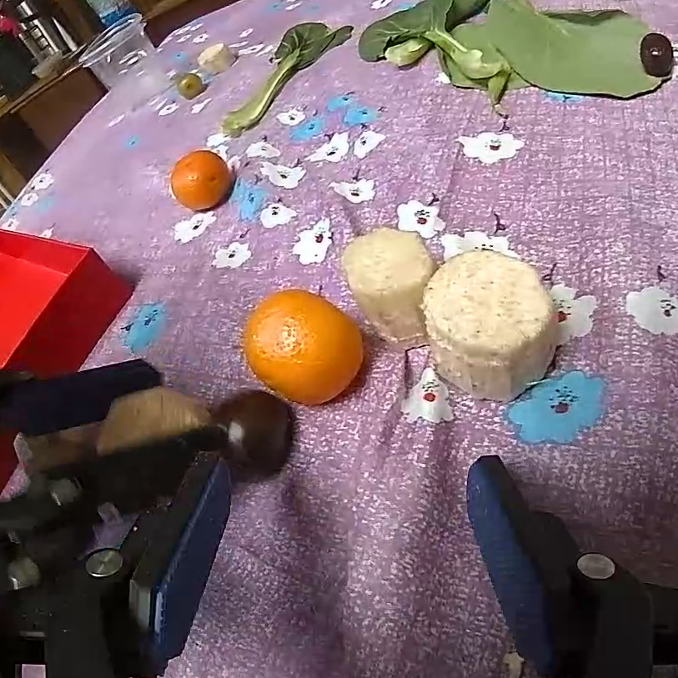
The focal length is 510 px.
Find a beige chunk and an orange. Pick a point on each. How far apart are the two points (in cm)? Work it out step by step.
Beige chunk: pixel (489, 313), depth ≈ 12.2 cm
Orange: pixel (300, 344), depth ≈ 14.1 cm
Offset in the image plane ≈ 4.8 cm
Depth offset = 14.1 - 12.2 = 1.9 cm
Total distance = sqrt(offset in the image plane^2 + depth offset^2) = sqrt(4.8^2 + 1.9^2) = 5.2 cm
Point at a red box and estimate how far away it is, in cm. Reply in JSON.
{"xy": [27, 291], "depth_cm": 29.5}
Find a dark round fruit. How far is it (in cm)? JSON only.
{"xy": [656, 50], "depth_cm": 19.0}
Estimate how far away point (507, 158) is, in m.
0.198
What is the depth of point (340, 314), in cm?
14.6
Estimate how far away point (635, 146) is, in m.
0.177
